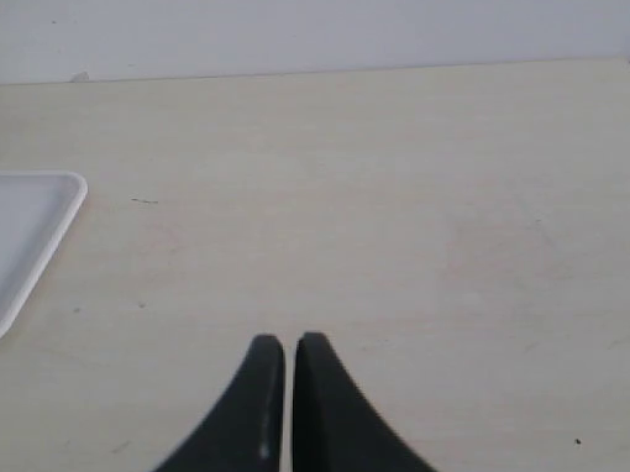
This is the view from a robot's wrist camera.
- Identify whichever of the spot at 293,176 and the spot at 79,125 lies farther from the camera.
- The spot at 79,125
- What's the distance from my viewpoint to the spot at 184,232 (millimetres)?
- Around 441 millimetres
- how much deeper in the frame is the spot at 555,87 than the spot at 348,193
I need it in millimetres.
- Around 149 millimetres
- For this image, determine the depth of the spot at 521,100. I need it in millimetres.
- Around 604 millimetres
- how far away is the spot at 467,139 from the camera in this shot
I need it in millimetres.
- Around 545 millimetres
